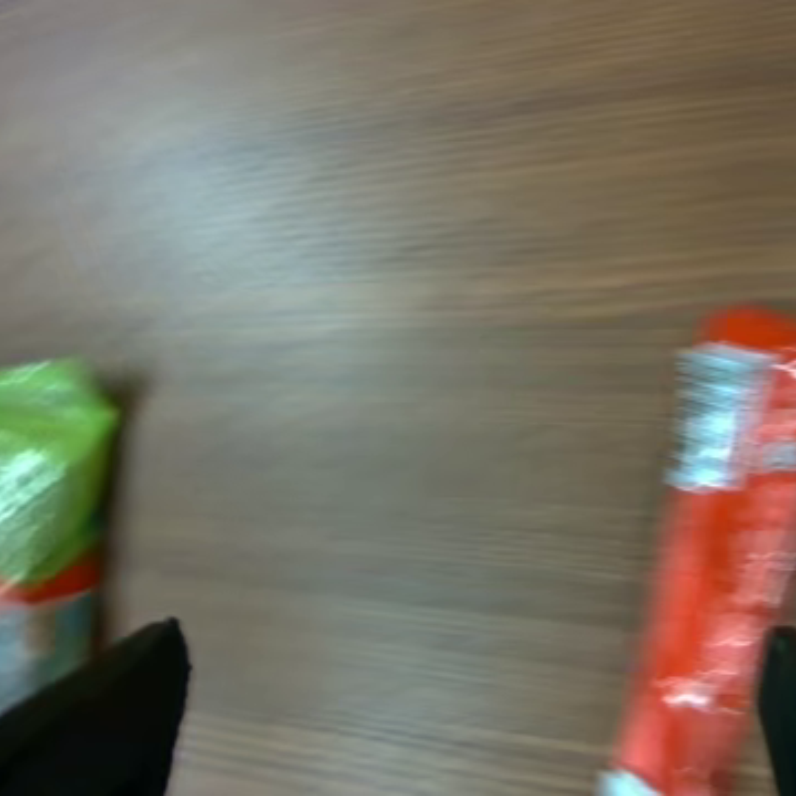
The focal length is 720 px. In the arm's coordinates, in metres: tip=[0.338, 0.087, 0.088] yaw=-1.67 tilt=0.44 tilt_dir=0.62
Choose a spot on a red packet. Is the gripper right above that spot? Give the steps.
Red packet: at (777, 372)
Going straight down, the gripper lands at: (585, 492)
Gap right in the picture ≈ 0.045 m
Gap up in the picture ≈ 0.033 m
Picture right, in the arm's axes = (cos(yaw), sin(yaw)) = (cos(-1.67), sin(-1.67)) = (-0.099, -0.995)
Picture up, in the arm's axes = (-sin(yaw), cos(yaw)) = (0.995, -0.099)
Move = gap right · picture right + gap up · picture up = 0.045 · (-0.099, -0.995) + 0.033 · (0.995, -0.099) = (0.028, -0.048) m
New position = tip + move = (0.338, 0.087) + (0.028, -0.048) = (0.366, 0.039) m
Length of the move = √(0.028² + (-0.048)²) = 0.056 m
Lined up (within 0.02 m)? 0.056 ≥ 0.02, so no
